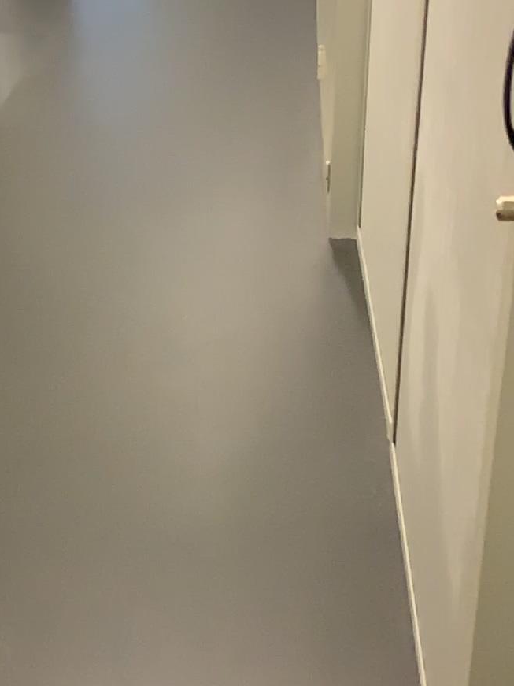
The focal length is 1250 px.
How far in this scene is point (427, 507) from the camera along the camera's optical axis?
1998mm

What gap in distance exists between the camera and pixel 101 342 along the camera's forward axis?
2905 millimetres

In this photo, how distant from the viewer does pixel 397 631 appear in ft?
6.82

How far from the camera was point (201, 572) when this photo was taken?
2.21 meters

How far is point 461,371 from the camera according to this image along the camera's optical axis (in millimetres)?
1564

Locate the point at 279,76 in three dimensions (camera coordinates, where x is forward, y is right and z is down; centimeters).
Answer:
(461, 8, -97)

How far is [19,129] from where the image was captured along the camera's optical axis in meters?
4.10

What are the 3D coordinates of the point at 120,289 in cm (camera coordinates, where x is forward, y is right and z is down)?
(314, -35, -14)

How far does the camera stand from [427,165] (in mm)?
2013

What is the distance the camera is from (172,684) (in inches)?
77.7

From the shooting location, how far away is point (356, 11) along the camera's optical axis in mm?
2999

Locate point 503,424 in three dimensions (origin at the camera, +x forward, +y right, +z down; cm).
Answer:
(129, 25, 8)

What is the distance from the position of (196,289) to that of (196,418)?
1.94 feet
